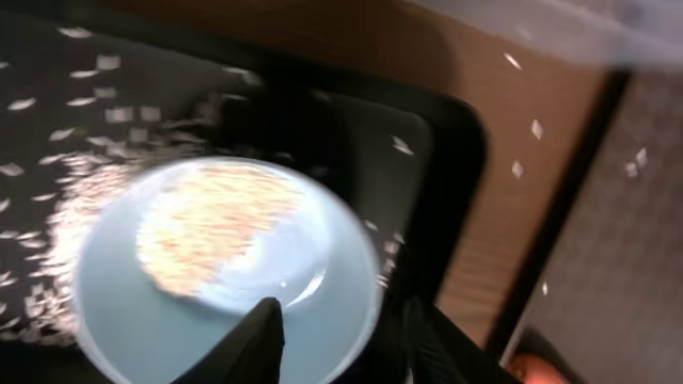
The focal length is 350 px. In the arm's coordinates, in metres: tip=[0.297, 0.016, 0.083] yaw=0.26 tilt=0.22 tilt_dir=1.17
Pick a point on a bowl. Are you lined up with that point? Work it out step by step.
Bowl: at (151, 332)
Spot straight below the gripper: (319, 213)
Offset right in the picture ≈ -0.084 m
Offset up in the picture ≈ -0.053 m
Picture right, in the arm's axes = (cos(yaw), sin(yaw)) = (cos(0.26), sin(0.26)) = (0.966, 0.257)
Picture up, in the arm's axes = (-sin(yaw), cos(yaw)) = (-0.257, 0.966)
Move = offset right × picture right + offset up × picture up = -0.084 × (0.966, 0.257) + (-0.053) × (-0.257, 0.966) = (-0.068, -0.073) m
Goal = tip + move = (0.297, 0.016) + (-0.068, -0.073) = (0.229, -0.057) m
Length of the move = √((-0.068)² + (-0.073)²) = 0.100 m
Lined up (within 0.02 m)? 0.100 ≥ 0.02, so no
